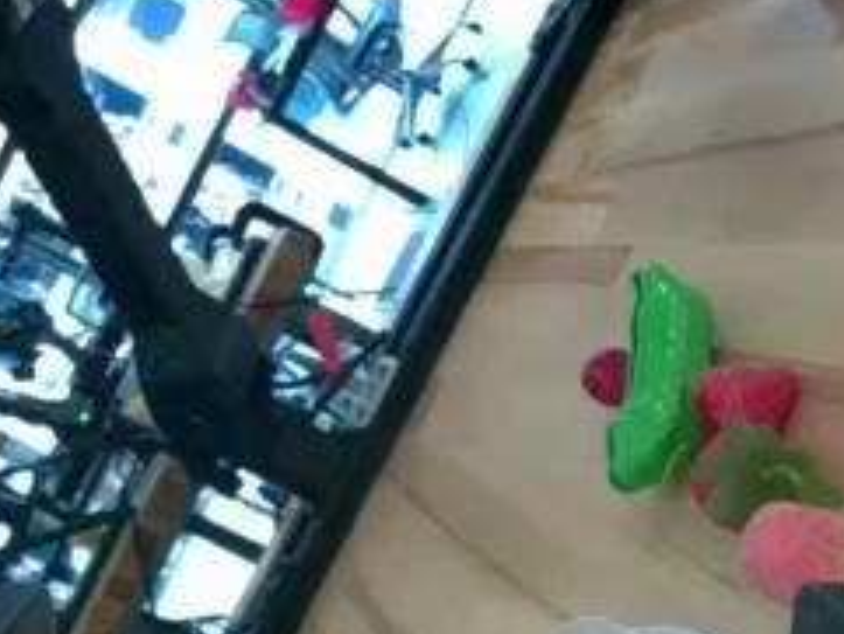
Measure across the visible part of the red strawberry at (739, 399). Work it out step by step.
Actual size ≈ 3.1 cm
Endpoints: (698, 399), (796, 399)
Size in pixels = 796 - 698 = 98 px
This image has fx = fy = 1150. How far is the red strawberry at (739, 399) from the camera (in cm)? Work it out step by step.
Distance from the camera = focal length · actual size / size in pixels = 1150 · 3.1 / 98 = 36.4 cm
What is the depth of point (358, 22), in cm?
394.3
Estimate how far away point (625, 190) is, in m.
0.593
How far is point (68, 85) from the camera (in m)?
0.589
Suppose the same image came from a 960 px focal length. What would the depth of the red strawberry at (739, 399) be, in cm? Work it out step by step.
Distance from the camera = focal length · actual size / size in pixels = 960 · 3.1 / 98 = 30.4 cm
